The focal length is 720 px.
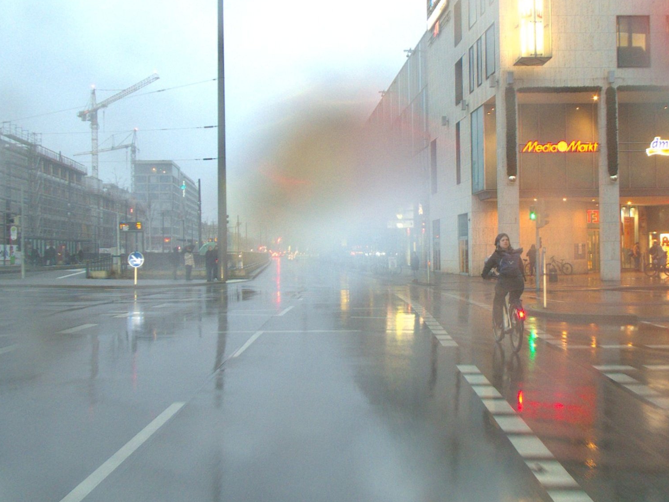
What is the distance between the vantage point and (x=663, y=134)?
39.1 meters

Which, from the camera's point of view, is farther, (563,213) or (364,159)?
(364,159)

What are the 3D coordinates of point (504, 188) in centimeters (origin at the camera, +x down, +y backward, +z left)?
(-300, -3569, -855)

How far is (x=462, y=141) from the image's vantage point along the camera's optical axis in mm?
43407

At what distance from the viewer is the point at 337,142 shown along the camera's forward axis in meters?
47.0

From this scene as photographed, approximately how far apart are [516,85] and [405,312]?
675 inches

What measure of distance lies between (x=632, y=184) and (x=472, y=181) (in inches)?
344

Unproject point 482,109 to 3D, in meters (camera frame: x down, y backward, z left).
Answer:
(-7.36, -38.97, -8.10)

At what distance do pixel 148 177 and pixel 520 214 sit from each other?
18.1 metres

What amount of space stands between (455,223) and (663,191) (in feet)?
41.5

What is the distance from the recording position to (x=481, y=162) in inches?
1555

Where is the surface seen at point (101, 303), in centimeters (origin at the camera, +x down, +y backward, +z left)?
(200, -2923, 939)

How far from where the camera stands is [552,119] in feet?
128

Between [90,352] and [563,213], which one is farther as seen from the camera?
[563,213]

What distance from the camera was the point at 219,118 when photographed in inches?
1414

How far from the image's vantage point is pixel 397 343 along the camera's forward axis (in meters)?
47.2

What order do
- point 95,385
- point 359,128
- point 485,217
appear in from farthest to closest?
1. point 359,128
2. point 485,217
3. point 95,385

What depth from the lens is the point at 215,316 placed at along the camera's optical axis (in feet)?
115

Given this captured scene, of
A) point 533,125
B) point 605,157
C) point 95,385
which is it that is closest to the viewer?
point 95,385

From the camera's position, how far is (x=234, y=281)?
113 feet

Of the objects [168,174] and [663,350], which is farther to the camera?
[168,174]

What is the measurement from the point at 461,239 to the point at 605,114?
12.4 meters

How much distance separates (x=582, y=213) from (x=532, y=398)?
3521cm
